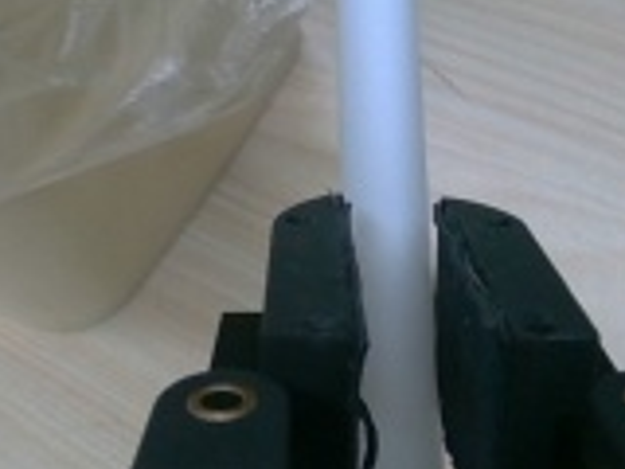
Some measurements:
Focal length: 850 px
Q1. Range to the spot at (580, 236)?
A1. 250 mm

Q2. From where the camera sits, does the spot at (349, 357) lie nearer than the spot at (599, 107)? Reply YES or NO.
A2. YES

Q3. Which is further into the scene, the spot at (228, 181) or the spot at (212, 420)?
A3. the spot at (228, 181)

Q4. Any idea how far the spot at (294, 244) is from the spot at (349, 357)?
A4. 19 mm

